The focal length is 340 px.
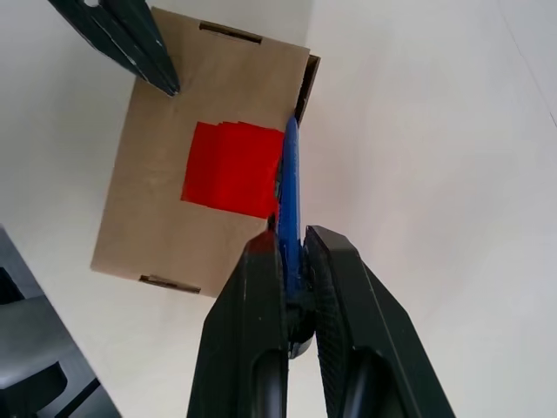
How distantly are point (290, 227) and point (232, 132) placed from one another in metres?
0.10

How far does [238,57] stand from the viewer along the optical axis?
0.18 m

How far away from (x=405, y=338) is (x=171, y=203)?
0.480 ft

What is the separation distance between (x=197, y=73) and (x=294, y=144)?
0.08 meters

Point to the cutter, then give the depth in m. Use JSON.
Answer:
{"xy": [291, 187], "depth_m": 0.109}

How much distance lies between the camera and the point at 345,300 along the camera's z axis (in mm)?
64

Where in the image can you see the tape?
(231,169)

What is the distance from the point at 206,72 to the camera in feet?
0.58

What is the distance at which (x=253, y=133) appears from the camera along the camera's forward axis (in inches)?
7.12

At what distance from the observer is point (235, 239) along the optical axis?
0.19 m

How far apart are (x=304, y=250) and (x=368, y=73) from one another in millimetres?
197

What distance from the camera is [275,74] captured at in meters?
0.18

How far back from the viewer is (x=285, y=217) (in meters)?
0.10

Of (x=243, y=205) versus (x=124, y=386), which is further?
(x=124, y=386)

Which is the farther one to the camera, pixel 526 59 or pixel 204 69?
pixel 526 59

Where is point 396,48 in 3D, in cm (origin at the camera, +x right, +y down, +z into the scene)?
(9.0, -11.5, 24.6)

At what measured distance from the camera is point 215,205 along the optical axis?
0.18 m

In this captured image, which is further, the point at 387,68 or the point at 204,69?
the point at 387,68

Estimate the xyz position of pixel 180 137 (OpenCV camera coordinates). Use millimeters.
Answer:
(-48, -37, 181)
